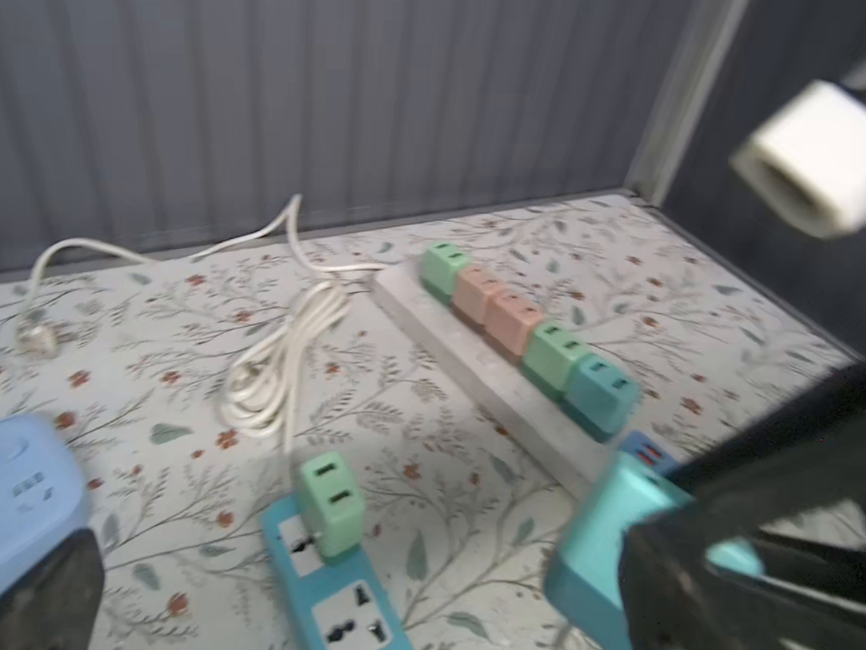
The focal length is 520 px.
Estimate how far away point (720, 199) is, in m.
0.717
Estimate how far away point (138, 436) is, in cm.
39.7
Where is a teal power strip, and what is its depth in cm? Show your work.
Position in the image: (355, 644)
Endpoints: (300, 643), (387, 598)
Size in the image = √((387 - 300)² + (643 - 598)²) = 98 px
Physical size ≈ 5.1 cm
Depth = focal length · physical size / size in the image = 520 · 5.1 / 98 = 27.1 cm
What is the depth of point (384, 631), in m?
0.281
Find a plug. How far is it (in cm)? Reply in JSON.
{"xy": [330, 500], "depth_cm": 28.8}
